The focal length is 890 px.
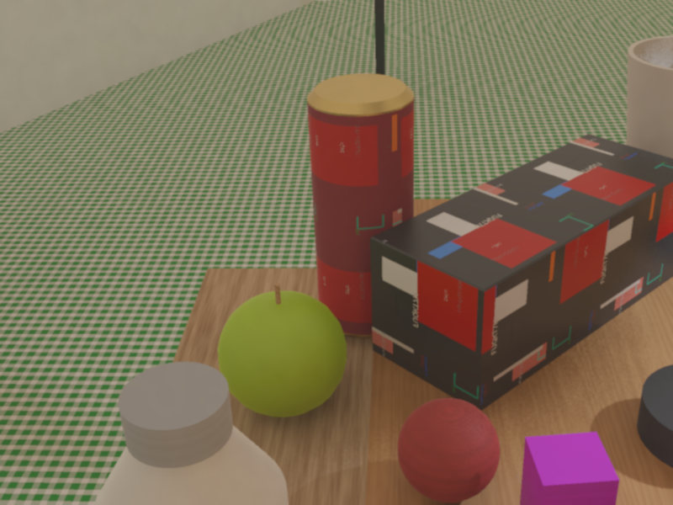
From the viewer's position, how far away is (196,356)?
0.482m

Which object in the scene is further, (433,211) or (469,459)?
(433,211)

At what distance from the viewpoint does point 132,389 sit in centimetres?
24.8

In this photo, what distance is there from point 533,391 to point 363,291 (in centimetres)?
10.0

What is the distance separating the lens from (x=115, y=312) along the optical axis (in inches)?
84.17

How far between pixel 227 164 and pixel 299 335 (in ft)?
8.299

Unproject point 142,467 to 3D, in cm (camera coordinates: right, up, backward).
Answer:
(-5.3, -5.8, -24.3)

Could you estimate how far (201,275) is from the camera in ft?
7.466

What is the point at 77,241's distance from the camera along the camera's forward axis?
2.467 meters

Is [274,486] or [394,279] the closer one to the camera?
[274,486]

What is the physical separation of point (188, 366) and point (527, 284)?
0.688 feet

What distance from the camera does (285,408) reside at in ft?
1.353

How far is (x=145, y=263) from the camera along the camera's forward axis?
7.691ft

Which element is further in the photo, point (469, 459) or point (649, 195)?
point (649, 195)

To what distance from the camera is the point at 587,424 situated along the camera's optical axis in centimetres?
41.9

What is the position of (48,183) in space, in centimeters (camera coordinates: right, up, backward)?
(-90.8, 21.9, -281.9)

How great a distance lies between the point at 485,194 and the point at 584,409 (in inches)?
4.87
